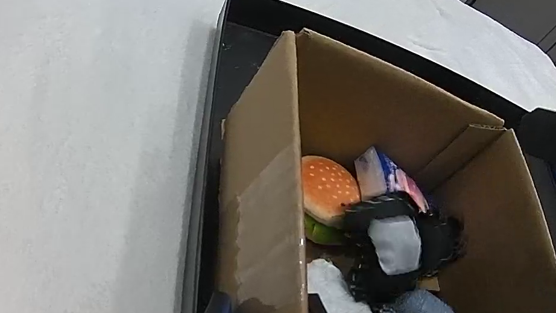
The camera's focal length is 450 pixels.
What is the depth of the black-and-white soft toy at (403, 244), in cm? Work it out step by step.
Physical span ≈ 4.5 cm
Opposite edges: (400, 192), (407, 291)
Span in pixels = √((407 − 400)² + (291 − 192)²) = 99 px
Depth = focal length × physical span ÷ span in pixels = 450 × 4.5 ÷ 99 = 20.5 cm
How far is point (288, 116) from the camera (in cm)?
15.8
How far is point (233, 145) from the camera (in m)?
0.203
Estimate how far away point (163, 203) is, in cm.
23.1
